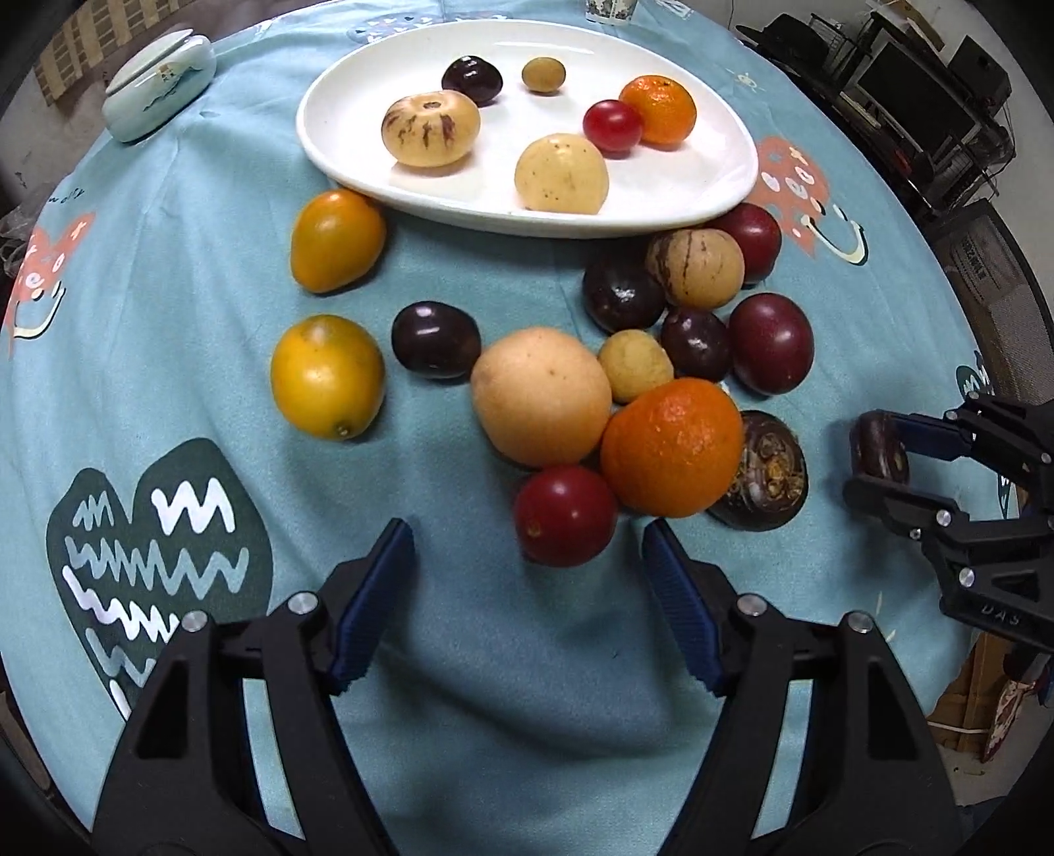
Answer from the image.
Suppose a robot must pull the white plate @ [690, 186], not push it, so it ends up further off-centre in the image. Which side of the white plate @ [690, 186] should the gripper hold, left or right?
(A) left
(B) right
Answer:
(B)
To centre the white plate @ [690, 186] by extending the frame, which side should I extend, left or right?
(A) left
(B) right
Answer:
(B)
